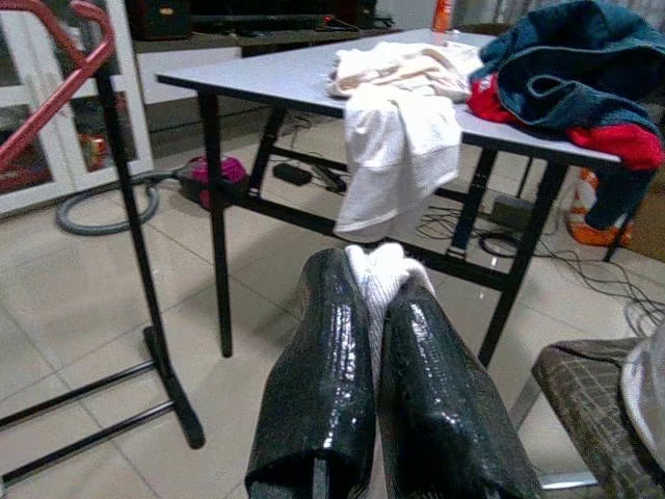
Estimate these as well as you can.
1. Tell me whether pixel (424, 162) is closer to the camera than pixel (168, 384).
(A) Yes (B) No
A
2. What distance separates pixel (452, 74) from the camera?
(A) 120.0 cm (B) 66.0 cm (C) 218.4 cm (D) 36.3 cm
B
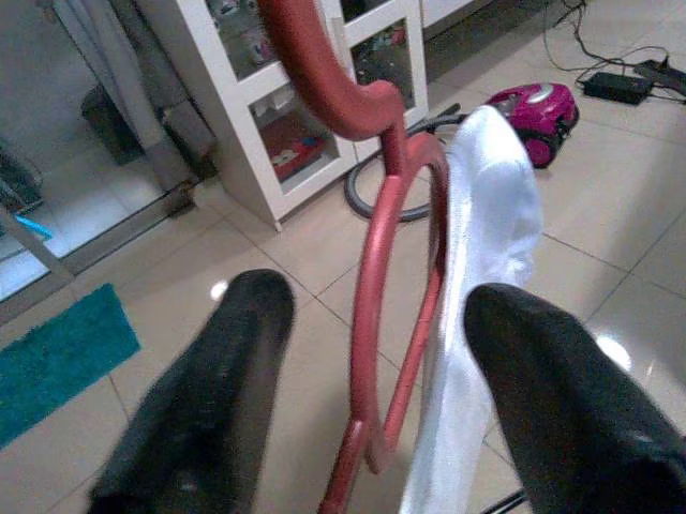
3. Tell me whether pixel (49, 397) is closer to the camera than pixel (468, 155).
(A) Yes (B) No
B
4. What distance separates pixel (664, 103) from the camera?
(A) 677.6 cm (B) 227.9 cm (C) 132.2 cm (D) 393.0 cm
C
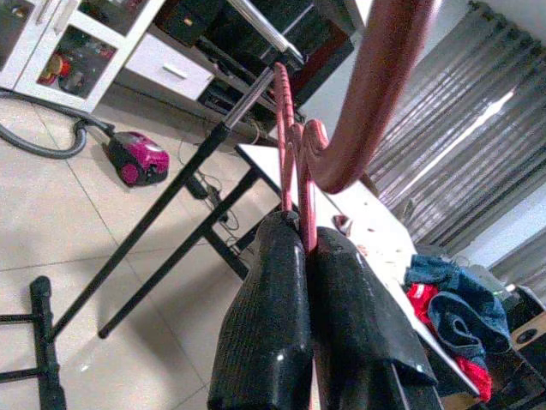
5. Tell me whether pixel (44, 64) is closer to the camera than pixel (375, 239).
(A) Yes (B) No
B
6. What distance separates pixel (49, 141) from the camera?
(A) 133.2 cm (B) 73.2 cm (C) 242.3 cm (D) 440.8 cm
A
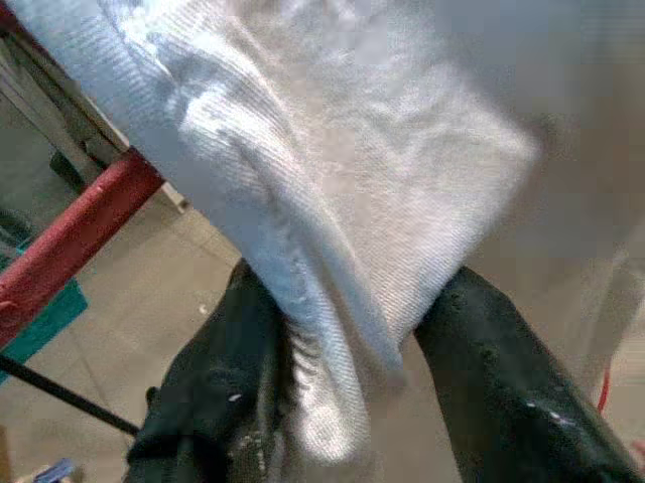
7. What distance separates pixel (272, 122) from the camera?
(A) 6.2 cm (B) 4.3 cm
A
